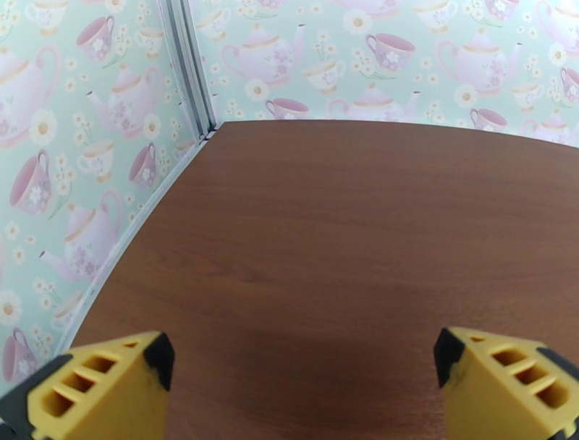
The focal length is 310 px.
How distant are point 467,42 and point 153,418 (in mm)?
479

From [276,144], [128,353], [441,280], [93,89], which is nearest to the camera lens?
[128,353]

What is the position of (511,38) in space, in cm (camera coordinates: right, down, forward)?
(30.4, -23.9, 29.2)

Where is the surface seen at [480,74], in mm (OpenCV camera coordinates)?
(263, -190, 347)

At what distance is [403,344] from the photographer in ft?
0.59

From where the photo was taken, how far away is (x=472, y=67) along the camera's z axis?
0.34m

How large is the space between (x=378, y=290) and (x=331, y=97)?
0.32m

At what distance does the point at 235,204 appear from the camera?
12.34 inches

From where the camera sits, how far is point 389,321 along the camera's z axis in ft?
0.64

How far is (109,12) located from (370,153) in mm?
390

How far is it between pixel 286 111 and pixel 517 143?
0.36m

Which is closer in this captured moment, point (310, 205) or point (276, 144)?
point (310, 205)

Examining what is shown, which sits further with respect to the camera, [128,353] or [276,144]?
[276,144]

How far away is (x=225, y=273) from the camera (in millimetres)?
245

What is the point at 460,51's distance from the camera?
13.23 inches

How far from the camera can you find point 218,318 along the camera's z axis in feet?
0.69

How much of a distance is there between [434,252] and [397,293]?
0.175 ft

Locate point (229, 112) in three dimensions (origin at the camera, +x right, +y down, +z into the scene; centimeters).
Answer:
(-11.5, -16.0, 49.3)

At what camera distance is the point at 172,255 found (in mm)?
267

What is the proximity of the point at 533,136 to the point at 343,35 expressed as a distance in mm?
346

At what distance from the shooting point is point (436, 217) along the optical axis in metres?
0.26

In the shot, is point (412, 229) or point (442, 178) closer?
point (412, 229)

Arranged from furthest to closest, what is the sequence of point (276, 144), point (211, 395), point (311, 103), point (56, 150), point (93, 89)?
point (311, 103), point (276, 144), point (93, 89), point (56, 150), point (211, 395)
